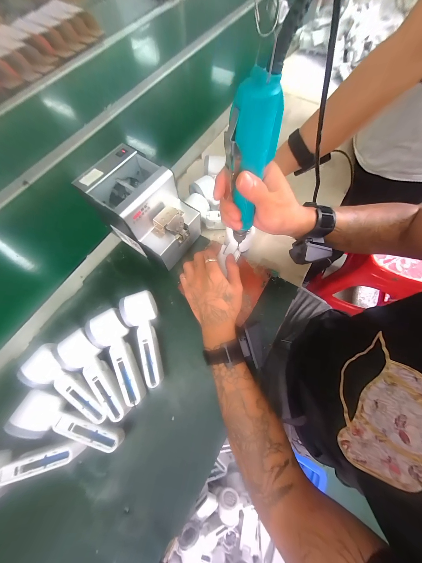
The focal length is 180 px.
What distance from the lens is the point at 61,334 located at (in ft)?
1.139

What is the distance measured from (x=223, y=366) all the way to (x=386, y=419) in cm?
18.5

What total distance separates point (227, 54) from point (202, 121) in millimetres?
270

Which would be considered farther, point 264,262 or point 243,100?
point 264,262

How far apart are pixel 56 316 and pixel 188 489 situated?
384 millimetres

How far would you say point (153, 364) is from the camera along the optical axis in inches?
12.39

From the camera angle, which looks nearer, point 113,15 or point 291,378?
point 291,378

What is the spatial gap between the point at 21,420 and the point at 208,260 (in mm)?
364

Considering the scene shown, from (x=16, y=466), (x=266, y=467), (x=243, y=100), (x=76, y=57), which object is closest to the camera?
(x=243, y=100)

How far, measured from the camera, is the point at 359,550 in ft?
0.547

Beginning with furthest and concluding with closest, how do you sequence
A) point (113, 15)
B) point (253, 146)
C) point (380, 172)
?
point (113, 15)
point (380, 172)
point (253, 146)

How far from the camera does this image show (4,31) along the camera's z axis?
697 millimetres

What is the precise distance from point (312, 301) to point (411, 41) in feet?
1.533

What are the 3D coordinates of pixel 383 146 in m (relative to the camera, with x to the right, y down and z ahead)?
(0.393, -0.309, 0.417)

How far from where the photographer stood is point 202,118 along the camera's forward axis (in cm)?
94.6

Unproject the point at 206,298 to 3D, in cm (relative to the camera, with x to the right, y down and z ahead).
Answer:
(-0.7, 2.8, 29.7)

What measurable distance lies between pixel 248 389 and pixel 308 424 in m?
0.208

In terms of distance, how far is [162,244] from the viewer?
0.351m

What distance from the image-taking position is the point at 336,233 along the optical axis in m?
0.293

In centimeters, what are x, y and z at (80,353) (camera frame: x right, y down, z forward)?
(-22.4, 12.3, 31.4)

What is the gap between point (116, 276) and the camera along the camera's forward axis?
15.72 inches

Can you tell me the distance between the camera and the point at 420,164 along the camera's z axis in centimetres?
39.7

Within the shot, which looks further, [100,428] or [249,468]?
[100,428]
